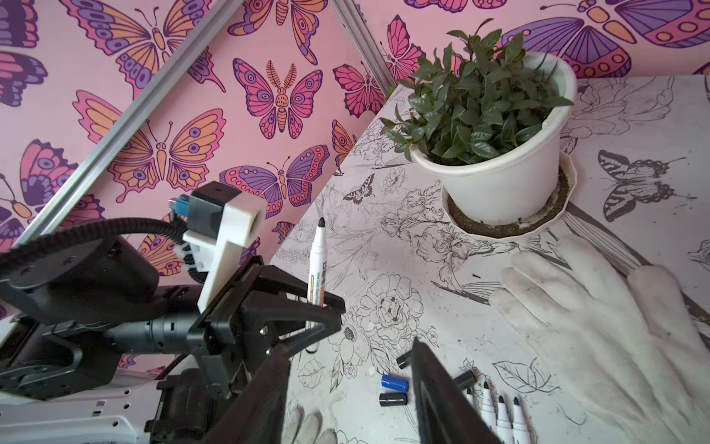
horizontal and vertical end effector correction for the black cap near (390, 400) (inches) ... 2 right / 10 down
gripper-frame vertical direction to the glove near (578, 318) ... down
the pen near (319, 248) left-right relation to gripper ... left
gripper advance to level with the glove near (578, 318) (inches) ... 5
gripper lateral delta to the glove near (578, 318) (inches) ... 9 right
